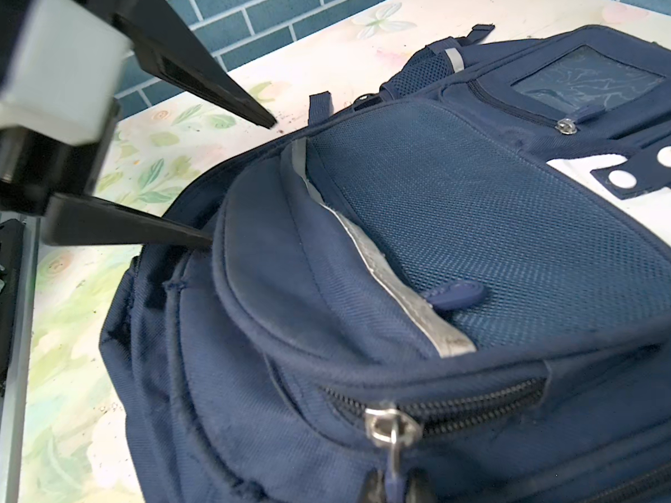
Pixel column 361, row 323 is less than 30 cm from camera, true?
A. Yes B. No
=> A
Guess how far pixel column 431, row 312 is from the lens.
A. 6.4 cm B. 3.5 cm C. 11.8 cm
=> C
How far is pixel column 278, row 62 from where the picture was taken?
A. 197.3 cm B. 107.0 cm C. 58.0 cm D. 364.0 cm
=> C
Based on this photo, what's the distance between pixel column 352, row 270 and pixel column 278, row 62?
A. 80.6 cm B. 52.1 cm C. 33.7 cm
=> B
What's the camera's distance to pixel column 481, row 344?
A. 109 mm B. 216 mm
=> A
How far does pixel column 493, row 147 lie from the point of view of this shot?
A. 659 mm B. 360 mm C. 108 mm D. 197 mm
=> D
